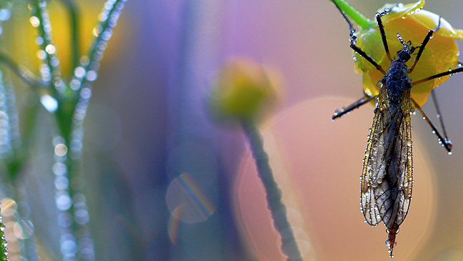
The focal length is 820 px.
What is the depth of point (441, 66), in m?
0.067
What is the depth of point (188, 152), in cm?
10.7
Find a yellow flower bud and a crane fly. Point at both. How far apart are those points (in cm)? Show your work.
Yellow flower bud: at (412, 33), depth ~ 6.6 cm
Crane fly: at (392, 132), depth ~ 8.2 cm
Gap across the image ~ 0.9 cm
Depth gap = 8.2 - 6.6 = 1.6 cm
Straight-line distance = sqrt(gap across the image**2 + depth gap**2) = sqrt(0.9**2 + 1.6**2) = 1.8 cm
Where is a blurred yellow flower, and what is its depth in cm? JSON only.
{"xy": [63, 32], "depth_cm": 10.7}
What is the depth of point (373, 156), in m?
0.082
